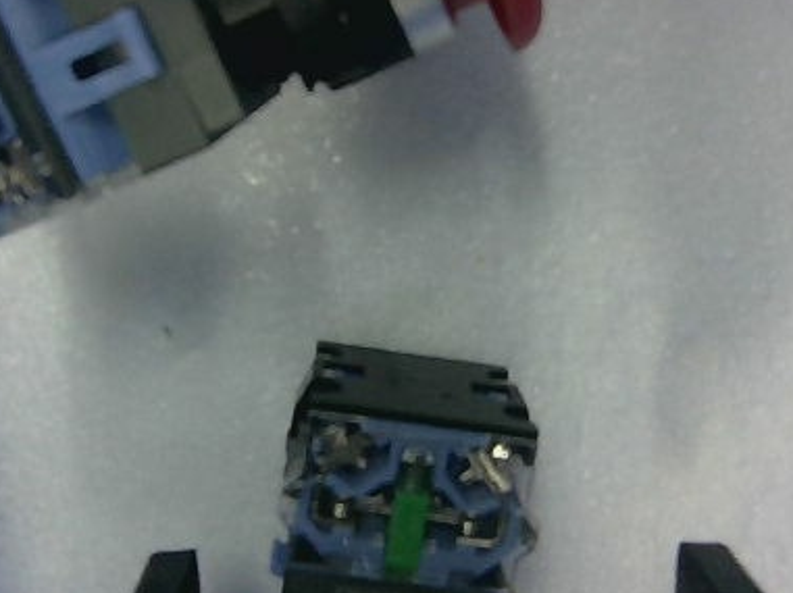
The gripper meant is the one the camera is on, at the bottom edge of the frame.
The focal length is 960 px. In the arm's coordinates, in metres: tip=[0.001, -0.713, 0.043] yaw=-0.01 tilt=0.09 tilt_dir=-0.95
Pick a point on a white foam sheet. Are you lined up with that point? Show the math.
White foam sheet: at (631, 211)
Going straight down, the gripper lands at: (432, 586)
Error right in the image ≈ 0.034 m
Error up in the image ≈ 0.060 m
Image right, in the arm's axes = (cos(yaw), sin(yaw)) = (cos(-0.01), sin(-0.01)) = (1.000, -0.010)
Image up, in the arm's axes = (-sin(yaw), cos(yaw)) = (0.010, 1.000)
Move = error right × image right + error up × image up = 0.034 × (1.000, -0.010) + 0.060 × (0.010, 1.000) = (0.035, 0.060) m
New position = tip + move = (0.001, -0.713) + (0.035, 0.060) = (0.036, -0.653) m
Length of the move = √(0.035² + 0.060²) = 0.069 m
Lined up (within 0.02 m)? 0.069 ≥ 0.02, so no
